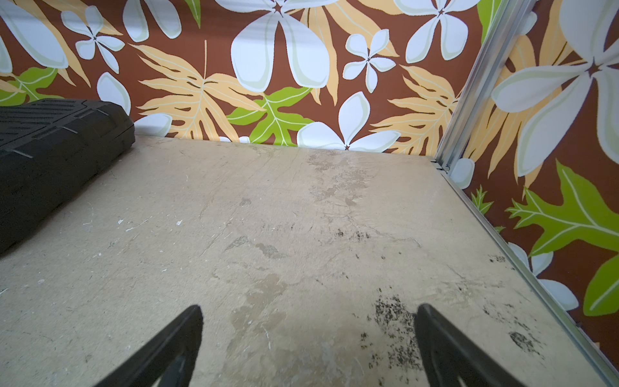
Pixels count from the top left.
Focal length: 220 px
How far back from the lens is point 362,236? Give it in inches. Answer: ~11.0 in
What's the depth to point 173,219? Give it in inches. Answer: ~11.1 in
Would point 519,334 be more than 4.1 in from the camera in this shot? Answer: yes
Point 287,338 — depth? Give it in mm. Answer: ~185 mm
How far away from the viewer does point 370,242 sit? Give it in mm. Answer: ~271 mm
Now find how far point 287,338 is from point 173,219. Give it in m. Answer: ~0.202 m
